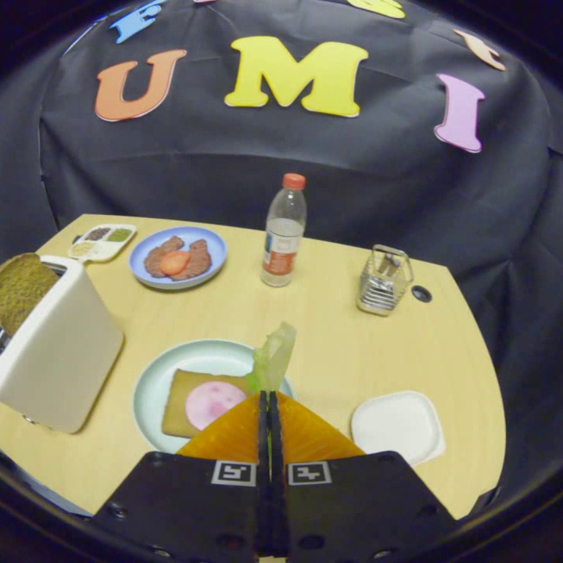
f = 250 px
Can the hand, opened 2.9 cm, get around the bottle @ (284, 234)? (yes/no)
No
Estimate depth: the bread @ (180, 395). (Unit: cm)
Close to 25.8 cm.
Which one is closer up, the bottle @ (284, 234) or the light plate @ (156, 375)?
It looks like the light plate is nearer.
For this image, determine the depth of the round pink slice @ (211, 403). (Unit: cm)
I'd say 25.5 cm.
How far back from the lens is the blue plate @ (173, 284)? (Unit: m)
The camera is 0.416 m from the blue plate @ (173, 284).
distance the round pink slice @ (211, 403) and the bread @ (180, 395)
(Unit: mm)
Somewhere around 40 mm.
